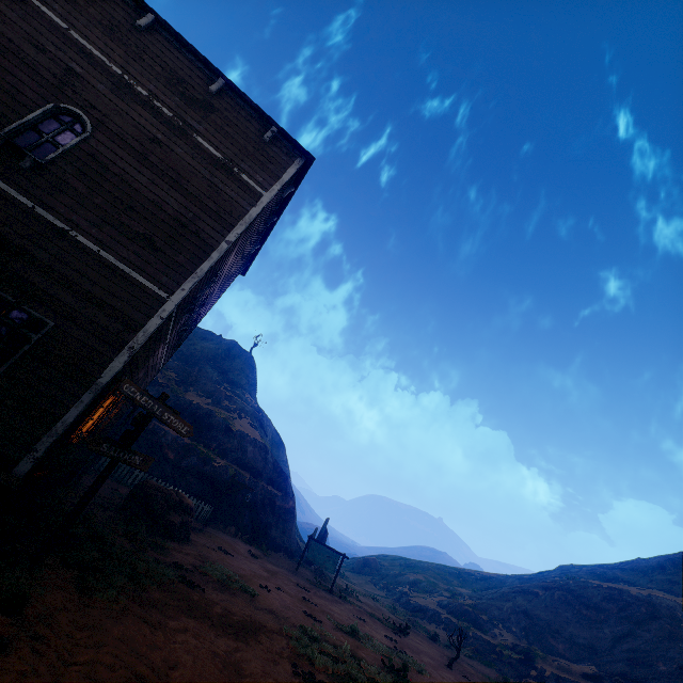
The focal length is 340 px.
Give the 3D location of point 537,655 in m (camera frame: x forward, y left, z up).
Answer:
(24.61, -14.11, -22.65)

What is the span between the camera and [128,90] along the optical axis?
27.0 ft

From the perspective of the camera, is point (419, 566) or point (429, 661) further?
point (419, 566)

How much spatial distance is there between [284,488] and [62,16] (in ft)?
99.7

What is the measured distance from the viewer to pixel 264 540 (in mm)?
23906

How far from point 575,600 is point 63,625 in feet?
136

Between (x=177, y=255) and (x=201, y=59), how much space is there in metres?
5.87

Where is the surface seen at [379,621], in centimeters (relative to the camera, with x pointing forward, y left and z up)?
(1997, -222, -1638)

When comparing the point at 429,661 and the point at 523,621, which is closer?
the point at 429,661

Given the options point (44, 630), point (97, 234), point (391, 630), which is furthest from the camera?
point (391, 630)

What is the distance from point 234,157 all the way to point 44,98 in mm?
3947

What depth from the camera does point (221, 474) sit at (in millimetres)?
23547

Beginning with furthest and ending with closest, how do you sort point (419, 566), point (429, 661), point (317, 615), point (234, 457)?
point (419, 566) > point (234, 457) > point (429, 661) > point (317, 615)

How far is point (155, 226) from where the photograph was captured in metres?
7.73

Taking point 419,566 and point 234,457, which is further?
point 419,566

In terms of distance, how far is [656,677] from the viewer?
21484mm

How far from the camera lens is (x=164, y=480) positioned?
20594 mm

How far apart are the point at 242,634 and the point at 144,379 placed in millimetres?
8087

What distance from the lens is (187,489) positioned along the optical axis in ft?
69.3

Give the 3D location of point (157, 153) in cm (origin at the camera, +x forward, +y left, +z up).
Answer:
(817, 441, 451)

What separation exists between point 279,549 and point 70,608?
24394mm

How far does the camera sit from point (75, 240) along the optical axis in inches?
271

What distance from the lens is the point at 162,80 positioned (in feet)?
28.7
